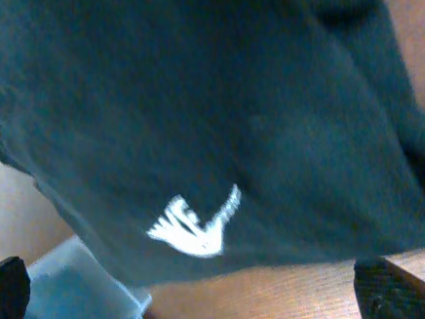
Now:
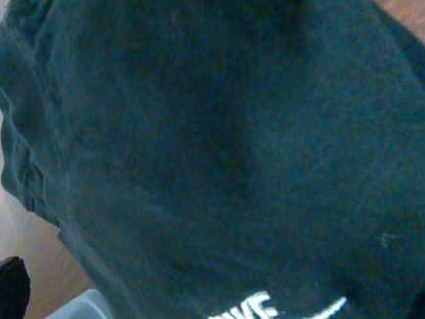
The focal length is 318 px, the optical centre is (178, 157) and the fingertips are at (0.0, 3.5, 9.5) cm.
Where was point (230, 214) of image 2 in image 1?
[139, 130]
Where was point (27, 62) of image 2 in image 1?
out of view
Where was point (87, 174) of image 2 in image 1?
[27, 114]
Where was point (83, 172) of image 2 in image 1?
[24, 113]
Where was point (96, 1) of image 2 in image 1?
out of view
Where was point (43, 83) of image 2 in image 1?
out of view
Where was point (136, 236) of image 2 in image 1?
[74, 165]
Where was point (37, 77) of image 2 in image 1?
out of view
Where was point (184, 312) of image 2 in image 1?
[127, 230]
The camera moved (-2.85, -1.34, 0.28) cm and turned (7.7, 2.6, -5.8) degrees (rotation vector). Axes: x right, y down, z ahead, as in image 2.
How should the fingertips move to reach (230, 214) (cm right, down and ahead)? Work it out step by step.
In image 1: (139, 130)
Lens distortion: small
Corrected for the turn = (139, 130) rotated by (-7.7, -2.6, 5.8) degrees = (125, 168)
Parallax in x = 125 - 230 = -105 px
Pixels from centre = 125 - 178 = -53 px
Depth = (focal length * move right - pixels from centre * move ahead) / parallax = (318 * (-2.85) - (-53) * 0.28) / (-105) = (-906.3 - (-14.84)) / (-105) = -891.46 / (-105) = 8.5 cm
Right of the camera = (x - centre x) * depth / focal length = (230 - 178) * 8.5 / 318 = 1.4 cm
Down from the camera = (y - centre y) * depth / focal length = (214 - 157) * 8.5 / 318 = 1.5 cm
From the fingertips = (right, down, depth) - fingertips = (1.4, 1.5, 8.5) - (0.0, 3.5, 9.5) = (1.4, -2.0, -1.0) cm
If I closed now, would that point be between the fingertips? no
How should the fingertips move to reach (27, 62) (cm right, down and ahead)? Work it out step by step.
In image 1: out of view, so can't triangulate
Depth ~ 10.7 cm
Right of the camera = (x - centre x) * depth / focal length = (27 - 178) * 10.7 / 318 = -5.1 cm
Down from the camera = (y - centre y) * depth / focal length = (62 - 157) * 10.7 / 318 = -3.2 cm
From the fingertips = (right, down, depth) - fingertips = (-5.1, -3.2, 10.7) - (0.0, 3.5, 9.5) = (-5.1, -6.7, 1.2) cm
If I closed now, would that point be between the fingertips? no
